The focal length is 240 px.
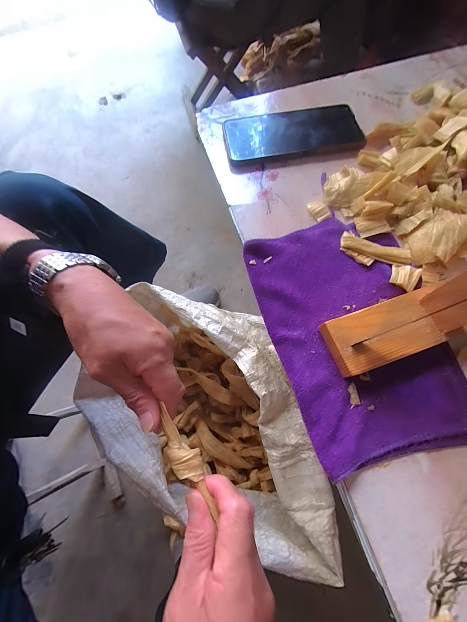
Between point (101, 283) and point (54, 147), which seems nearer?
point (101, 283)

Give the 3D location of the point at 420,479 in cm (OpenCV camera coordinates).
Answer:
(13.7, 12.4, 17.6)

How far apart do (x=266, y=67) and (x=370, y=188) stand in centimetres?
123.0

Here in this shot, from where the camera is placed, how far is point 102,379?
0.607 ft

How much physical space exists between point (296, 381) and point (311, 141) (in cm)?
28.8

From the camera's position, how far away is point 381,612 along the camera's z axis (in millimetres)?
475

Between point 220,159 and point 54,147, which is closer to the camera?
point 220,159

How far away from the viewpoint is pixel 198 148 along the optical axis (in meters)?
1.006

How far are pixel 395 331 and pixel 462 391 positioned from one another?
0.232ft

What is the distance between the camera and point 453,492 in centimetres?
17.2

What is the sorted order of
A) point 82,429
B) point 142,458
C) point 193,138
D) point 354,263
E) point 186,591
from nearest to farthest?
1. point 186,591
2. point 354,263
3. point 142,458
4. point 82,429
5. point 193,138

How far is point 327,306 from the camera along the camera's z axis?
0.219m

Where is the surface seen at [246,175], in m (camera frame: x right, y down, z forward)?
(0.015, -0.164, 0.291)

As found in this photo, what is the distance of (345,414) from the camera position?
0.609 ft

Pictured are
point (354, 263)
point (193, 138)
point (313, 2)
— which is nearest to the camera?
point (354, 263)

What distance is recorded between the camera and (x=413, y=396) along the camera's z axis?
189mm

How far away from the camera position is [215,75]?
93.1 cm

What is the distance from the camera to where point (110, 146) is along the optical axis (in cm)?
103.8

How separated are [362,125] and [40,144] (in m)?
1.395

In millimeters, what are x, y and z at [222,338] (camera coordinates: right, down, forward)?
(-14, 35, 300)

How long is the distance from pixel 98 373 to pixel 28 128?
1.478m

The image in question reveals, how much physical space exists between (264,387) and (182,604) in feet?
0.565
